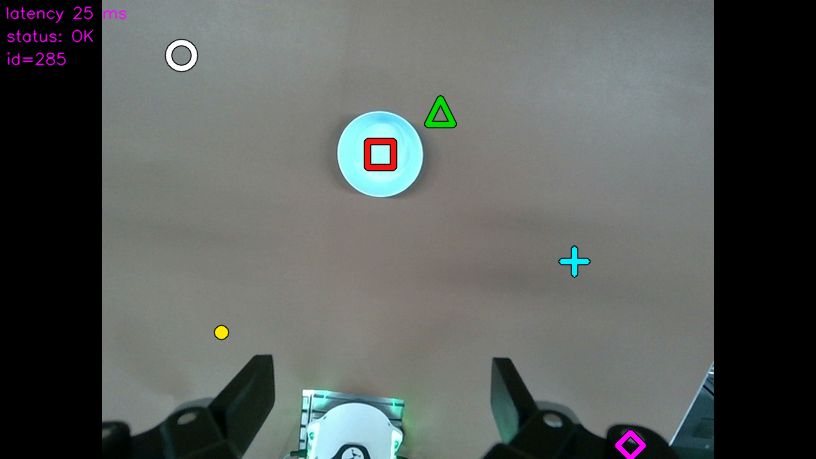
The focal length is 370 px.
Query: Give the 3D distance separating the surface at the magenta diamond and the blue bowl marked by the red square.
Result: 50.9 centimeters
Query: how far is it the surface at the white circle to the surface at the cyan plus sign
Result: 67.8 centimeters
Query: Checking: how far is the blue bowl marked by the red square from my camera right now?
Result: 56.2 centimeters
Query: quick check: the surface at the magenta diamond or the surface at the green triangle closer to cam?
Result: the surface at the magenta diamond
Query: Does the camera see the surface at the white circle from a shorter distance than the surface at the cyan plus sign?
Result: yes
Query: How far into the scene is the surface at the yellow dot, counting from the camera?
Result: 65.4 centimeters
